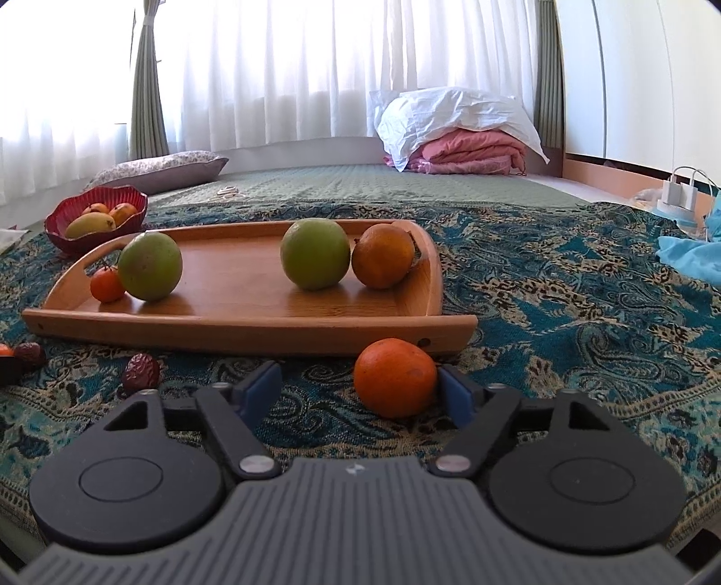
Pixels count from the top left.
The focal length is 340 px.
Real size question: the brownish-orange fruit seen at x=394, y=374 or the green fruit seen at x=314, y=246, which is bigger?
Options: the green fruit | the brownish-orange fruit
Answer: the green fruit
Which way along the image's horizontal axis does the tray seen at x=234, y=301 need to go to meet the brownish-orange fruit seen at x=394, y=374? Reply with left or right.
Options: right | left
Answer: right
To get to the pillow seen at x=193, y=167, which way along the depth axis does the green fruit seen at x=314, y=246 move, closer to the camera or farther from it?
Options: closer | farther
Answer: farther
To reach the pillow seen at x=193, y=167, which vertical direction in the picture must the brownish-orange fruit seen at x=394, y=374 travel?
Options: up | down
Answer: up
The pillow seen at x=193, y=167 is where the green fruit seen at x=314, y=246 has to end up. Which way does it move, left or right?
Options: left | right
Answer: left
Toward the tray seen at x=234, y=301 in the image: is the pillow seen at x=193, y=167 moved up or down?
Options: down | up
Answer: down
